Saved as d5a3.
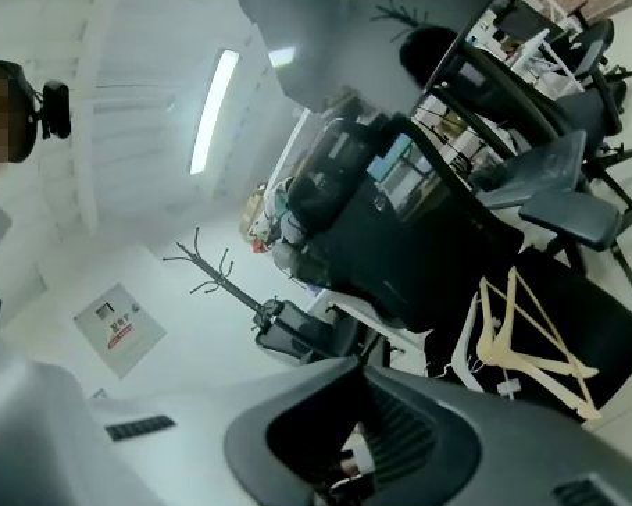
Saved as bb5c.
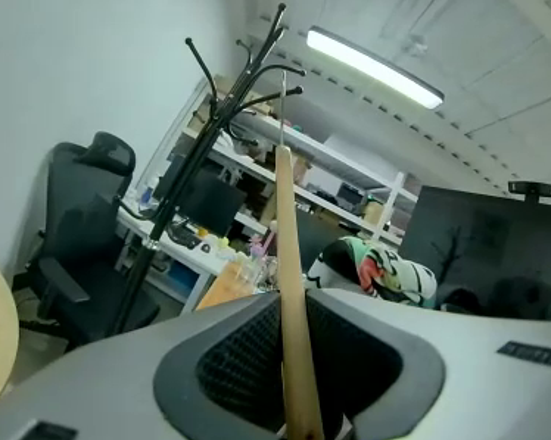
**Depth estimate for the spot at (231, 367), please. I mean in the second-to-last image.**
1.47 m.

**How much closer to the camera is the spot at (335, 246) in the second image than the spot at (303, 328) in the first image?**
1.21 m.

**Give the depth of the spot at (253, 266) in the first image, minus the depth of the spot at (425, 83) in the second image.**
1.30 m.

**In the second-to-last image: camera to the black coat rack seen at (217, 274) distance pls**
1.25 m.

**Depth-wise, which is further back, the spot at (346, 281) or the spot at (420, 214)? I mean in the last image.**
The spot at (420, 214).

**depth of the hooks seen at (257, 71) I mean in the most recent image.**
0.56 m.

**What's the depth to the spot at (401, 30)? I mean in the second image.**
1.20 m.

